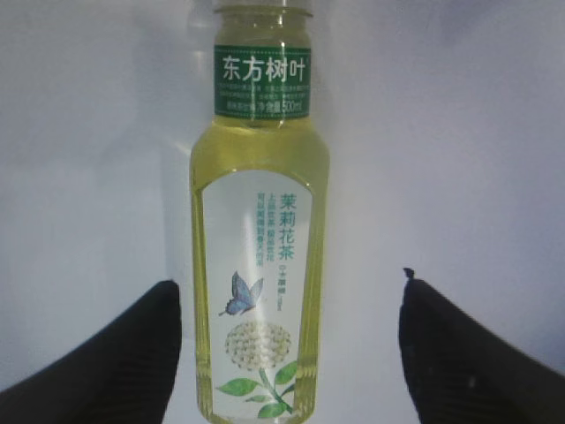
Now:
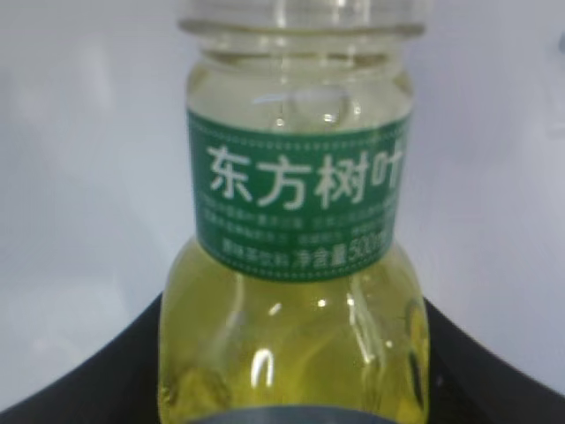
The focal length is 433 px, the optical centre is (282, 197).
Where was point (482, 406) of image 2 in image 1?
on the gripper
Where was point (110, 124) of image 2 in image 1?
[144, 108]
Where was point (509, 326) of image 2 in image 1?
[536, 234]
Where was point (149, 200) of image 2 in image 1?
hidden
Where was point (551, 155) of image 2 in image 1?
out of view
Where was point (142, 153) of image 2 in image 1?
[179, 131]
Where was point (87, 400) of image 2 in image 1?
on the gripper
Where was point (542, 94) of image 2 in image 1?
out of view
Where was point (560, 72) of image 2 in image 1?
out of view
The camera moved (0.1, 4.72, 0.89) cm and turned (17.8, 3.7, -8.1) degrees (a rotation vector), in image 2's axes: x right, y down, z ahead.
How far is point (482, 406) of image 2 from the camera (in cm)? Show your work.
Same point in image 1: it moves with the camera, so can't triangulate
Depth ≈ 6.5 cm
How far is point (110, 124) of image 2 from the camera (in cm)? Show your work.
Same point in image 1: (144, 108)
Lens distortion: small
With the camera's turn undone = (144, 108) rotated by (-17.8, -3.7, 8.1) degrees = (120, 223)
Shift in y = 223 - 124 = 99 px
Pixels from centre = 223 - 197 = 26 px
Depth = (focal length × move down - pixels from centre × move ahead) / shift = (433 × 4.72 - 26 × 0.89) / 99 = (2043.76 - 23.14) / 99 = 2020.62 / 99 = 20.4 cm
